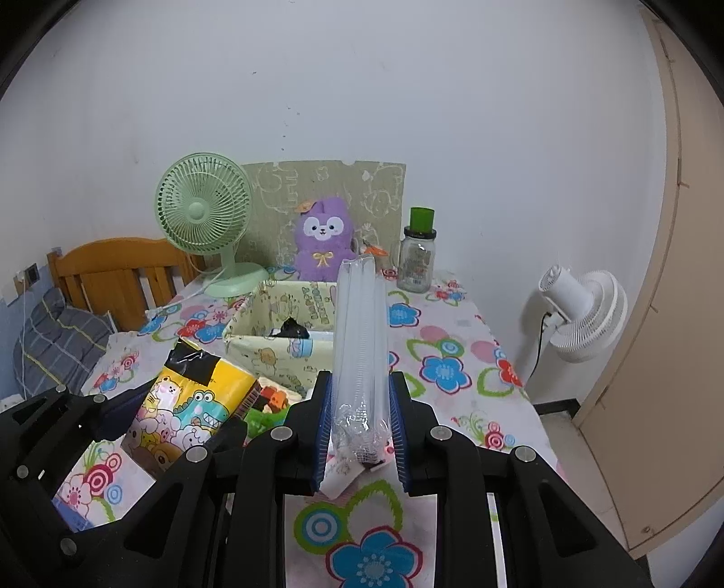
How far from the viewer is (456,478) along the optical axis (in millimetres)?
58

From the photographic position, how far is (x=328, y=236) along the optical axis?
60.2cm

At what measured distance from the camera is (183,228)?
456mm

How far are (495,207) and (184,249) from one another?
773mm

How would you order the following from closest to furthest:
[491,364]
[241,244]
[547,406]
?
1. [491,364]
2. [241,244]
3. [547,406]

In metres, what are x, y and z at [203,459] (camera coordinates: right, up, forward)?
(-0.045, -0.043, 0.062)

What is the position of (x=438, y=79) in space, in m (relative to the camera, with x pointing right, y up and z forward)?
(0.192, 0.564, 0.488)

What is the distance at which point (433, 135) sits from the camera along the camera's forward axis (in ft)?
1.87

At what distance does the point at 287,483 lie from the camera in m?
0.07

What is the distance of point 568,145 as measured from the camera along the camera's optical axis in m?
0.54

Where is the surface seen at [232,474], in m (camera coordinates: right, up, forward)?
(-0.036, -0.047, 0.063)

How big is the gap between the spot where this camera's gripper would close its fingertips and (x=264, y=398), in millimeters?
181

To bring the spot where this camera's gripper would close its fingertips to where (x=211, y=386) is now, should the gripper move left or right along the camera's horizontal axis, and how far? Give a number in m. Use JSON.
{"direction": "left", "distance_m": 0.070}

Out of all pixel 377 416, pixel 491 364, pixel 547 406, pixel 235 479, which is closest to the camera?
pixel 235 479

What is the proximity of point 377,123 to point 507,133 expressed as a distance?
1.136 feet

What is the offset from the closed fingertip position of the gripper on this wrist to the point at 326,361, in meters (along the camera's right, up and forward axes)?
(-0.039, -0.021, 0.178)

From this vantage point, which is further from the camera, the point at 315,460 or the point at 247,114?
the point at 247,114

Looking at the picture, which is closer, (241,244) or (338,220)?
(338,220)

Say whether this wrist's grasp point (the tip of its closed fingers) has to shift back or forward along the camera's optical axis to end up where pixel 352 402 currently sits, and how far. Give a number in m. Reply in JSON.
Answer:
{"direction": "back", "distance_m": 0.028}

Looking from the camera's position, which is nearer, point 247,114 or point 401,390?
point 401,390

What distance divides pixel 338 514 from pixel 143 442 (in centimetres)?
20.3

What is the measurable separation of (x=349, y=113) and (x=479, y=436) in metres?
0.70

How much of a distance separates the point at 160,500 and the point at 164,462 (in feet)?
0.21

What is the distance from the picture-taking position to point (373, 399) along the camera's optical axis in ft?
0.34

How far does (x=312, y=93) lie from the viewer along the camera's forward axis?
1.691 ft

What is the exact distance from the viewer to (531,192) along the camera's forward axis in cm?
62.4

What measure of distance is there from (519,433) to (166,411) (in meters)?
0.37
